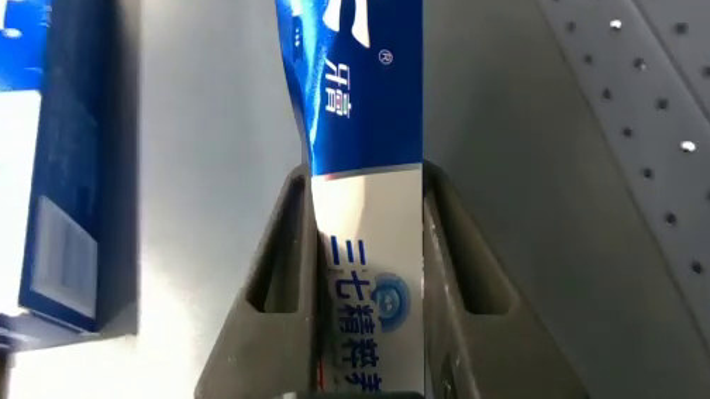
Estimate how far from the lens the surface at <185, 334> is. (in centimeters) 18 centimeters
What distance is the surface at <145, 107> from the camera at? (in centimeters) 21 centimeters
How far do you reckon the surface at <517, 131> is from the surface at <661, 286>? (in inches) 4 inches
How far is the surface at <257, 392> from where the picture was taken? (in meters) 0.07 meters
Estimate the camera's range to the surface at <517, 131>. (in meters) 0.26 meters
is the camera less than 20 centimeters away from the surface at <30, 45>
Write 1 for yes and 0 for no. 1
